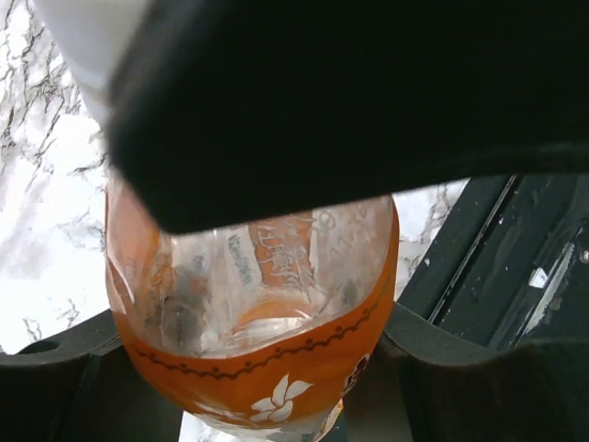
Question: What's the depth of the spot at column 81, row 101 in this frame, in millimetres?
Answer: 284 millimetres

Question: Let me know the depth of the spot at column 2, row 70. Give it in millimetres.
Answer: 276 millimetres

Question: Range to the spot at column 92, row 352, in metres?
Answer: 0.069 metres

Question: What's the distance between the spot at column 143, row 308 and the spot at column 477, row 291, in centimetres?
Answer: 30.7 centimetres

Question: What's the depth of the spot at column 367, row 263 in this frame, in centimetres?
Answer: 7.4 centimetres

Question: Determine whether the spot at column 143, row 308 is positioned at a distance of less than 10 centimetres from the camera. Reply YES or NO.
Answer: YES

